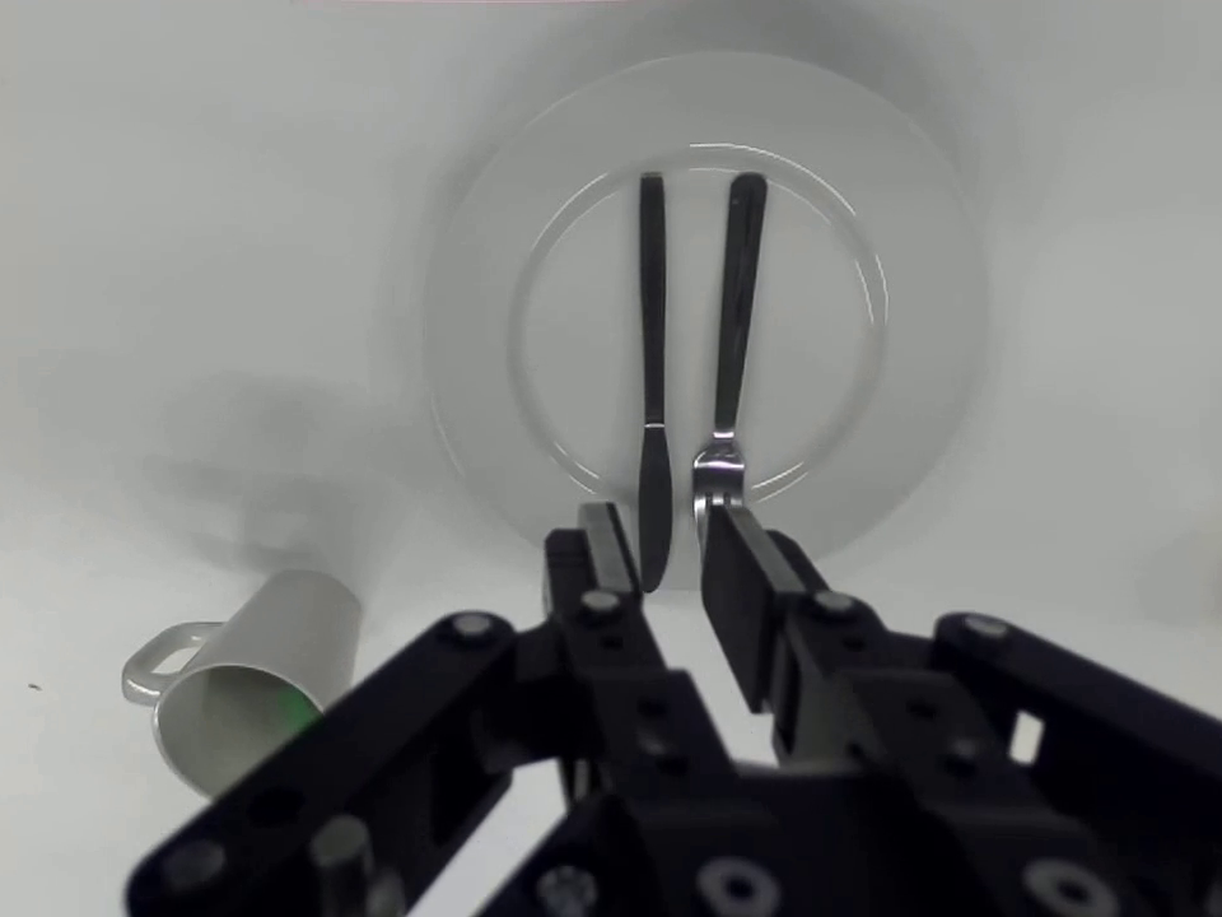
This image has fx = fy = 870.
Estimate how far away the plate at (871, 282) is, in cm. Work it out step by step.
True span ~ 25.2 cm
Opposite edges: (430, 382), (980, 249)
Span in the image = sqrt((980 - 430)**2 + (382 - 249)**2) = 566 px
Depth = focal length * true span / span in the image = 870 * 25.2 / 566 = 38.7 cm
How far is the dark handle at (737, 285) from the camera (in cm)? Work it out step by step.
True span ~ 12.0 cm
Opposite edges: (721, 432), (750, 174)
Span in the image = sqrt((750 - 721)**2 + (432 - 174)**2) = 260 px
Depth = focal length * true span / span in the image = 870 * 12.0 / 260 = 40.2 cm
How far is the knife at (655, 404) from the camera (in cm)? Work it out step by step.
True span ~ 20.7 cm
Opposite edges: (655, 173), (655, 589)
Span in the image = 589 - 173 = 416 px
Depth = focal length * true span / span in the image = 870 * 20.7 / 416 = 43.3 cm
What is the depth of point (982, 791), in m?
0.082
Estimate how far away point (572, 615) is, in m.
0.124
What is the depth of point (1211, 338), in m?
0.409
